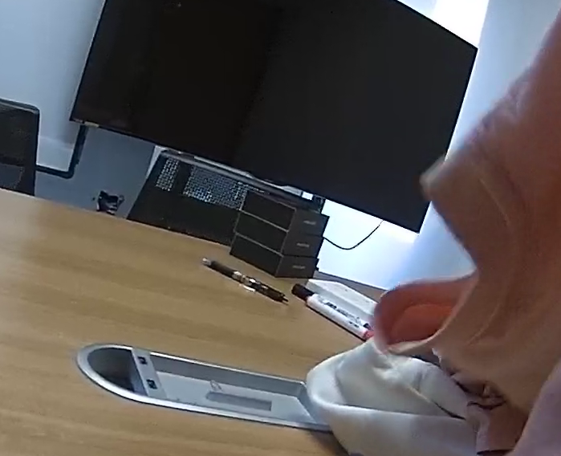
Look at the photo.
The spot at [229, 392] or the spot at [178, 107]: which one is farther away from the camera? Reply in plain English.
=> Out of the spot at [229, 392] and the spot at [178, 107], the one further from the camera is the spot at [178, 107].
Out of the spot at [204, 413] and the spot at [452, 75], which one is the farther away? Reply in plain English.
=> In terms of distance to the camera, between the spot at [204, 413] and the spot at [452, 75] the larger belongs to the spot at [452, 75].
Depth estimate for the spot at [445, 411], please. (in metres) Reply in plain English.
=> The depth of the spot at [445, 411] is 0.36 m.
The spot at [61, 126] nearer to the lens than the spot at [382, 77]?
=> Yes.
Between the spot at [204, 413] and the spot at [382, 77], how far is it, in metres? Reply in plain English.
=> A string stretched from the spot at [382, 77] to the spot at [204, 413] would measure 1.55 m.
